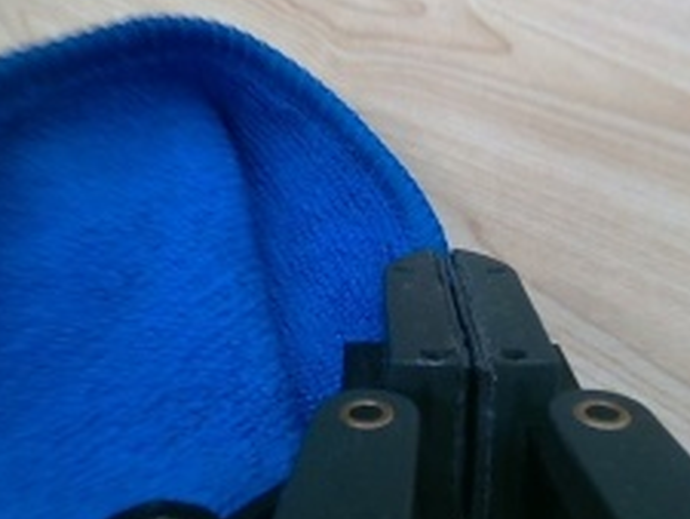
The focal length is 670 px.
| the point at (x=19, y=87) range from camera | 6 inches |
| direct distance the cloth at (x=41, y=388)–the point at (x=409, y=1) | 5 inches |
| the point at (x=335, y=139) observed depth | 5 inches |
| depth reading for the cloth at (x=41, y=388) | 4 inches |
